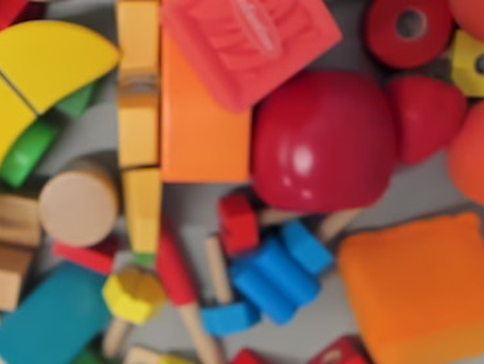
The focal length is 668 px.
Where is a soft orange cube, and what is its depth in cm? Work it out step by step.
Position in the image: (422, 290)
Edges: (406, 223), (447, 363)
Size in the image = sqrt((447 - 406)**2 + (363 - 223)**2) = 146 px
Real size ~ 9.0 cm
Distance = focal length * real size / size in the image = 668 * 9.0 / 146 = 41.2 cm
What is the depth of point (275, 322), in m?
0.39
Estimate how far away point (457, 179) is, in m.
0.37
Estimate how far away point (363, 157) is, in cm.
32.8
